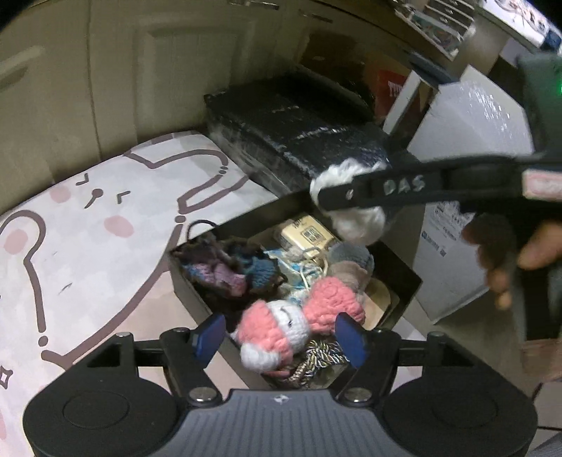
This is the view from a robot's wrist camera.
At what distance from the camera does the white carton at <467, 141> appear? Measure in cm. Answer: 32.1
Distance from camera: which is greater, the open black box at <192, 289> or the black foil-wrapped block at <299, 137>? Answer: black foil-wrapped block
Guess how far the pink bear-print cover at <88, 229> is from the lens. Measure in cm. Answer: 27.1
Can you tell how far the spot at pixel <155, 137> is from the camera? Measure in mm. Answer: 397
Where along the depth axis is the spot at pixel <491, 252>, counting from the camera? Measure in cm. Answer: 12.4
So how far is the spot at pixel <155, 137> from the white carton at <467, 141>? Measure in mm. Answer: 542
